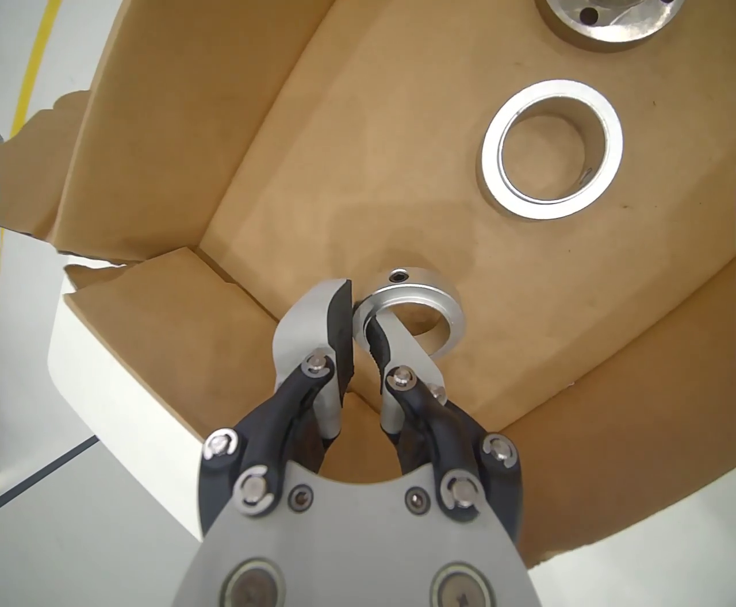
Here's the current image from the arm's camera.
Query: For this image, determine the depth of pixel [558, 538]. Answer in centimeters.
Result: 9.2 cm
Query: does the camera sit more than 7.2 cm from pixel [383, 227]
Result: Yep
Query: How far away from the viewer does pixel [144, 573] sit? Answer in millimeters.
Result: 383 mm
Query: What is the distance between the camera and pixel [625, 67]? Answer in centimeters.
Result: 9.0 cm
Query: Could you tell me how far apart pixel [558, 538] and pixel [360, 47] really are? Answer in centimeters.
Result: 21.1 cm
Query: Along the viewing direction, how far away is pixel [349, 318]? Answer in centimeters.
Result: 11.3 cm
